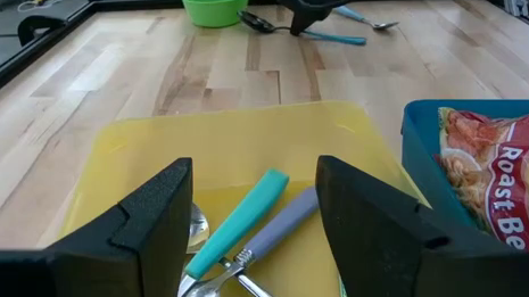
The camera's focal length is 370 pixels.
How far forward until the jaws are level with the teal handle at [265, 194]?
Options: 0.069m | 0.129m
0.129m
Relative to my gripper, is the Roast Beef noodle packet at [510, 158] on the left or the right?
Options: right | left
right
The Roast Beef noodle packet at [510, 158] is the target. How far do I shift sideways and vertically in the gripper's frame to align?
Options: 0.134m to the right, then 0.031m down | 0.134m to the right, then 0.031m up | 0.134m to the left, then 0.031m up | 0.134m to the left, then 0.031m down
0.134m to the right, then 0.031m down
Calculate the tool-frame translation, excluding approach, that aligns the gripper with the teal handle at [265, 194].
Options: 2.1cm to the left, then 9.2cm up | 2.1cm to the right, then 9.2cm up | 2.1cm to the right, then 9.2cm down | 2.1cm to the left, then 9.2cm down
2.1cm to the right, then 9.2cm down
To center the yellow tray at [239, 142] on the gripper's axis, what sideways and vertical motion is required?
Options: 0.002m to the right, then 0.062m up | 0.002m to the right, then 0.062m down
0.002m to the right, then 0.062m down
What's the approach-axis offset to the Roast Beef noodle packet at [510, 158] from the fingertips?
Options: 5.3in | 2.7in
2.7in
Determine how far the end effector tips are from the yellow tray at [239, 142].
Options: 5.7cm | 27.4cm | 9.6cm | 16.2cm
16.2cm
